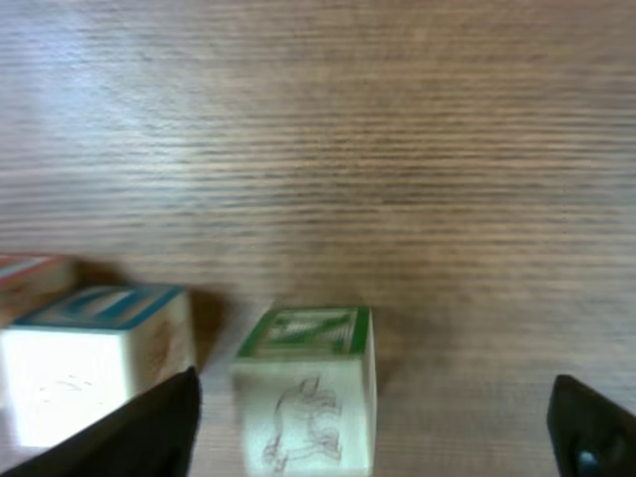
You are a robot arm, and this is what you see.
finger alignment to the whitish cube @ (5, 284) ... 86 mm to the left, then 20 mm up
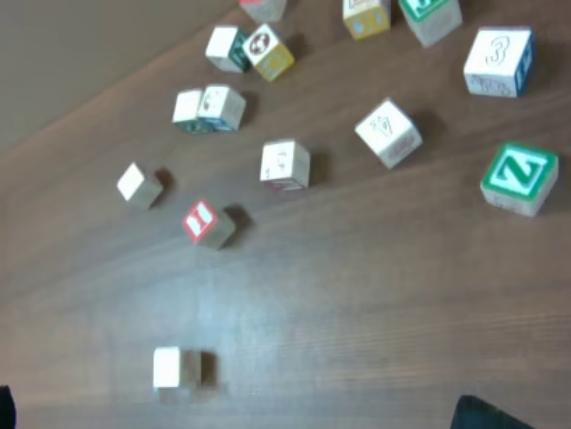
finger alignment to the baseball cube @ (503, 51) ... 166 mm to the right, then 68 mm up
